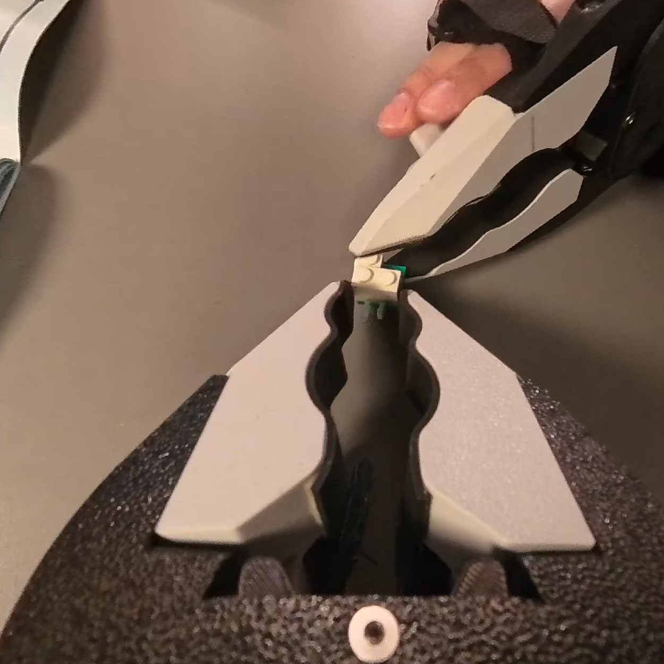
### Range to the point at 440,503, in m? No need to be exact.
0.07

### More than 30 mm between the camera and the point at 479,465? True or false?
true

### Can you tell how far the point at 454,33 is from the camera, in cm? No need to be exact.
15

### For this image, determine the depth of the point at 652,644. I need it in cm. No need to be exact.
5

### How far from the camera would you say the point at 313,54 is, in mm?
221

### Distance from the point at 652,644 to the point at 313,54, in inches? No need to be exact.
10

